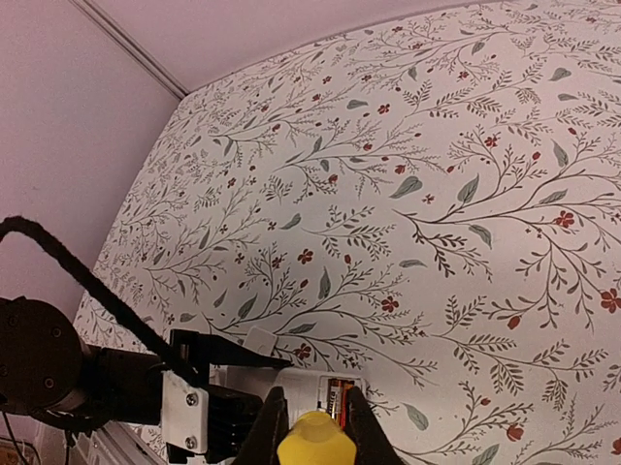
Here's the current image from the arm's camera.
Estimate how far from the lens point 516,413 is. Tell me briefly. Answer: Roughly 17.2 cm from the viewpoint.
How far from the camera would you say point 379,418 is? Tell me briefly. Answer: 22.0 cm or so.
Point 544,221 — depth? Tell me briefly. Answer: Looks like 22.0 cm.
